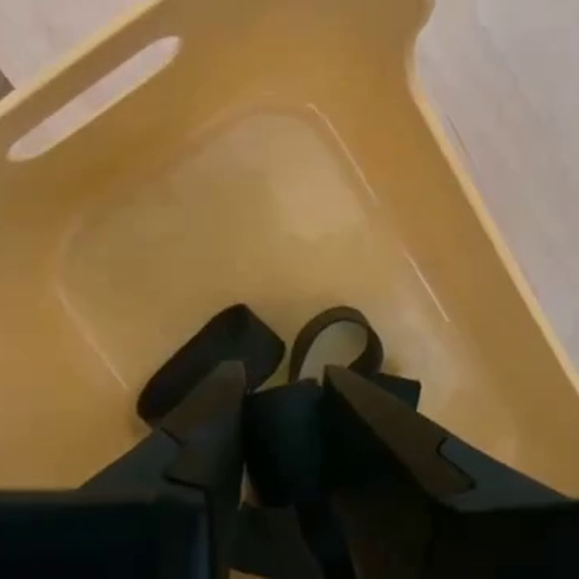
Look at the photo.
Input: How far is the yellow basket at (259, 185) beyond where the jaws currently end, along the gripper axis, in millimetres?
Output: 89 millimetres
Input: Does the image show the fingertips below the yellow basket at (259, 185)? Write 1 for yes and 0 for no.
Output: 1
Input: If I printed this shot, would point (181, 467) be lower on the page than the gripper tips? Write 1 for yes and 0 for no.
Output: 1
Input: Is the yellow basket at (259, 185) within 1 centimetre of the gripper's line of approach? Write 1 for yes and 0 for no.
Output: 0
